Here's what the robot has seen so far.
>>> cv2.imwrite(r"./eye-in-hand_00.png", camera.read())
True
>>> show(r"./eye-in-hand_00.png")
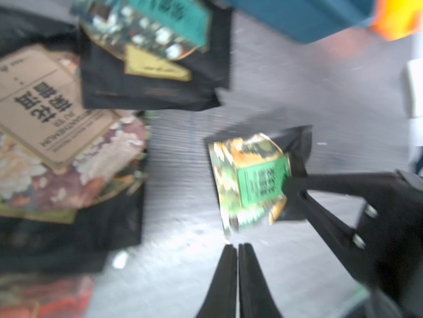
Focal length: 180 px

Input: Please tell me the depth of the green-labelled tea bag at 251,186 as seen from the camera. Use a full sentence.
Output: From the lens, the green-labelled tea bag at 251,186 is about 15.6 centimeters away.
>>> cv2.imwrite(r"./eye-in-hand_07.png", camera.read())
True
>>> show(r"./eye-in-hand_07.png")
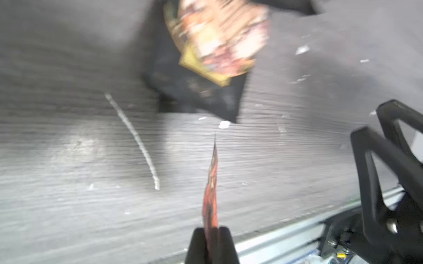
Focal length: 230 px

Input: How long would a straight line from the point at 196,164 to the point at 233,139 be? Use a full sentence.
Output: Measured in 3D, the distance from the point at 196,164 to the point at 233,139 is 4.1 centimeters.
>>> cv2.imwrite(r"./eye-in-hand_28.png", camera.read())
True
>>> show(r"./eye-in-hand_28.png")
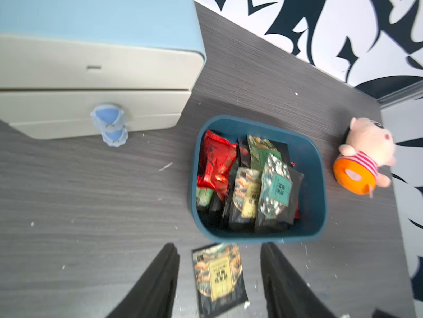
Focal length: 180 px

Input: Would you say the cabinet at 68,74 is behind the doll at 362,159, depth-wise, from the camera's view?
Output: no
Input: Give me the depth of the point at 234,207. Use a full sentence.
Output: In camera coordinates, the point at 234,207 has a depth of 25.8 centimeters.
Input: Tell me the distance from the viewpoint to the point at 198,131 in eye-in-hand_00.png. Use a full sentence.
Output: The range from the camera to the point at 198,131 in eye-in-hand_00.png is 15.2 centimeters.
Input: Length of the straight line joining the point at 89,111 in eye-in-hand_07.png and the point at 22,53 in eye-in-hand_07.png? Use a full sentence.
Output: The straight-line distance between the point at 89,111 in eye-in-hand_07.png and the point at 22,53 in eye-in-hand_07.png is 4.1 centimeters.
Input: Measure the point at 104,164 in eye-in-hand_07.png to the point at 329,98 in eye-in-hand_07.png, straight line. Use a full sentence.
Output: Between the point at 104,164 in eye-in-hand_07.png and the point at 329,98 in eye-in-hand_07.png, the distance is 25.8 centimeters.
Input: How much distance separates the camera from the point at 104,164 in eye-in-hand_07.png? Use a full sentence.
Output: The depth of the point at 104,164 in eye-in-hand_07.png is 15.1 centimeters.
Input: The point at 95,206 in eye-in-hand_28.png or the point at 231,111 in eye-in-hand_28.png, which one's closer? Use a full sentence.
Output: The nearer to the camera, of the point at 231,111 in eye-in-hand_28.png and the point at 95,206 in eye-in-hand_28.png, is the point at 95,206 in eye-in-hand_28.png.
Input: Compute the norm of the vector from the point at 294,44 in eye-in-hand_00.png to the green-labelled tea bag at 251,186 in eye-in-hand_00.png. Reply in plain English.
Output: Straight-line distance, the point at 294,44 in eye-in-hand_00.png to the green-labelled tea bag at 251,186 in eye-in-hand_00.png: 16.6 centimeters.
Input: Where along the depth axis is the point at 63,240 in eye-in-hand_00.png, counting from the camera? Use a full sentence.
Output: The z-distance from the camera to the point at 63,240 in eye-in-hand_00.png is 10.3 centimeters.
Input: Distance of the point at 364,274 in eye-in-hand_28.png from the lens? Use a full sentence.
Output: The point at 364,274 in eye-in-hand_28.png lies at roughly 40.2 centimeters from the camera.
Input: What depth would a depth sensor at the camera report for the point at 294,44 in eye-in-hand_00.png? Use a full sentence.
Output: The estimated depth of the point at 294,44 in eye-in-hand_00.png from the camera is 20.1 centimeters.
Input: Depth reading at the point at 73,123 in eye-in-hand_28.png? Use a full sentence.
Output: The range from the camera to the point at 73,123 in eye-in-hand_28.png is 20.1 centimeters.
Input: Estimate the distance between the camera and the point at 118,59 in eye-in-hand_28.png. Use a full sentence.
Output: The point at 118,59 in eye-in-hand_28.png is at a depth of 13.4 centimeters.
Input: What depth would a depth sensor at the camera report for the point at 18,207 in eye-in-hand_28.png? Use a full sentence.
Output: The scene depth at the point at 18,207 in eye-in-hand_28.png is 20.7 centimeters.
